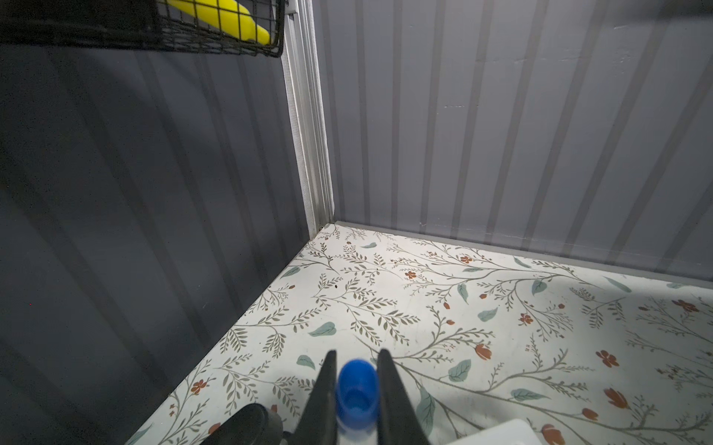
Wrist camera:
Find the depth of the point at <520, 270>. About 14.0 inches from the camera.
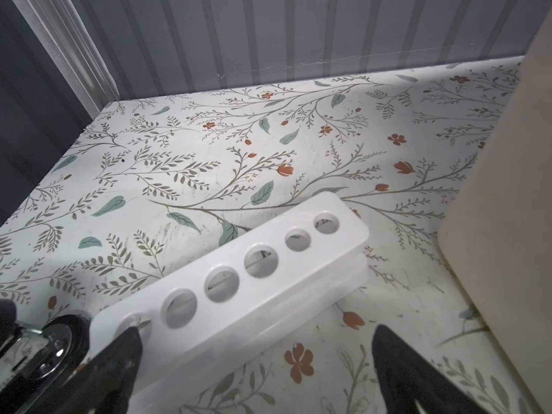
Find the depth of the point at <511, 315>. About 4.6 inches from the camera.
